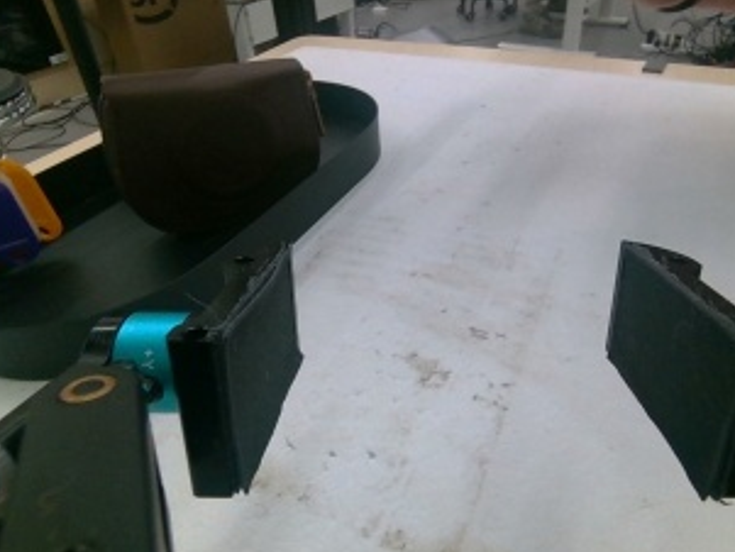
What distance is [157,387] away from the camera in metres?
0.082

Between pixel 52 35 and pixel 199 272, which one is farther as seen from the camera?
pixel 52 35

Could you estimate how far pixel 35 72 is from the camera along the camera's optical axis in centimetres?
234.5

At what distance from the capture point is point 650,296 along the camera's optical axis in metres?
0.092

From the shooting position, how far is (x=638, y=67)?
0.532m

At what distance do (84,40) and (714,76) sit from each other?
50.3cm

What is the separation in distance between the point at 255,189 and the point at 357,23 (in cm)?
303.9

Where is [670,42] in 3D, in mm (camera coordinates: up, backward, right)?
(1112, -2398, 1442)

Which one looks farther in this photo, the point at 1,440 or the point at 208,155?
the point at 208,155

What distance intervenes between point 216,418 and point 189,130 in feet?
0.738

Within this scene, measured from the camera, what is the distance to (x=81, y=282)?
286mm

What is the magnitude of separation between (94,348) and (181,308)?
160 mm

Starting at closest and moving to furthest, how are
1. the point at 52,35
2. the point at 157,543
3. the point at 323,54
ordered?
the point at 157,543 → the point at 323,54 → the point at 52,35

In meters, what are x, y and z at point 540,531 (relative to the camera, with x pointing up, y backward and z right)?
(-0.080, -0.162, 0.054)

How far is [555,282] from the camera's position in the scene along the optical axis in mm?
253

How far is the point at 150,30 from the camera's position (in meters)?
2.279

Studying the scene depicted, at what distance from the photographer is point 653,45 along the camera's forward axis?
243.9 centimetres

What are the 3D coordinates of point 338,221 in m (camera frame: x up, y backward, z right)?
(0.032, -0.314, -0.017)

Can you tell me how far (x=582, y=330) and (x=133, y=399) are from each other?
0.202 metres

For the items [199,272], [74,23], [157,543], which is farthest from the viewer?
[74,23]

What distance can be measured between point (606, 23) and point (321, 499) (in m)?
3.290

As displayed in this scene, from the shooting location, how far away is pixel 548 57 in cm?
54.0
